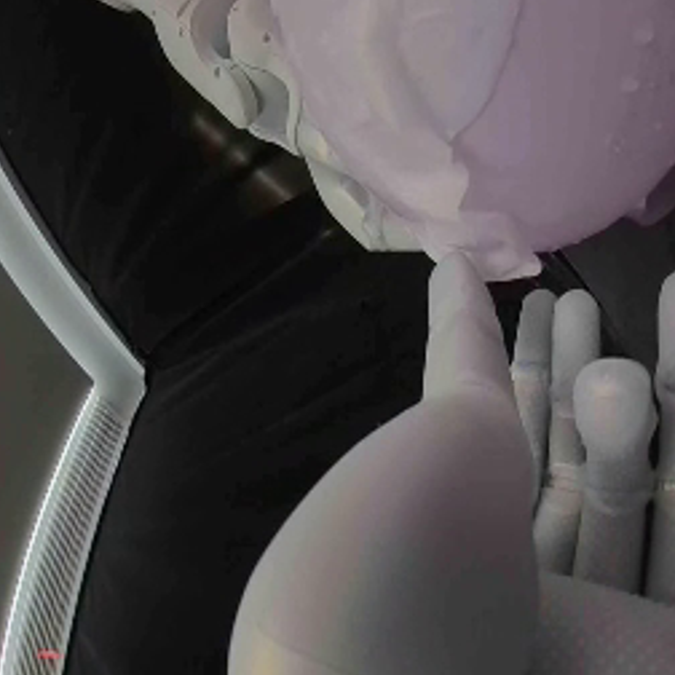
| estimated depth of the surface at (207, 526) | 82 cm |
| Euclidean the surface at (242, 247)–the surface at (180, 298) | 32 cm |
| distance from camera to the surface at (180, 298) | 143 cm |
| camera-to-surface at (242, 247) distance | 133 cm |
